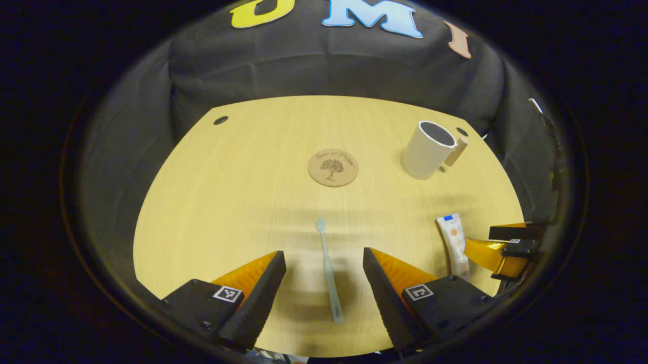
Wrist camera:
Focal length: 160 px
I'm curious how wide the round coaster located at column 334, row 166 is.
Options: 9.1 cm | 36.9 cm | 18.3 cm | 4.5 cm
9.1 cm
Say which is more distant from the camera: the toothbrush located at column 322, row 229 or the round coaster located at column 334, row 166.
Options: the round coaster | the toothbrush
the round coaster
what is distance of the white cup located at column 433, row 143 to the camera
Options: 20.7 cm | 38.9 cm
20.7 cm
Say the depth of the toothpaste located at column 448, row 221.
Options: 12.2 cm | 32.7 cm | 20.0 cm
20.0 cm
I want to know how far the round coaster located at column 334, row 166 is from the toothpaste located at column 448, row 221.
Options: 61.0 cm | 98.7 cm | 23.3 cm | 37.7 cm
23.3 cm
